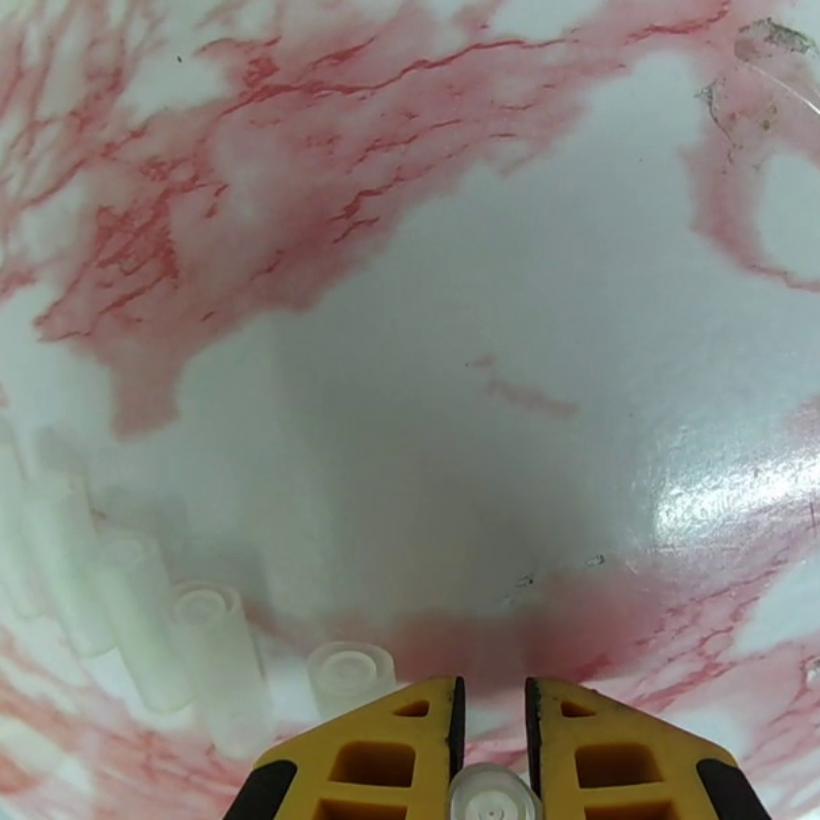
What's the range from the camera to the translucent white pen cap at pixel column 352, row 673? Give it in mm. Just the number.
96
What's the left-right separation from the fingertips to the translucent white pen cap at pixel column 352, row 673? Give it in mm. Just the number. Count right as positive.
-29
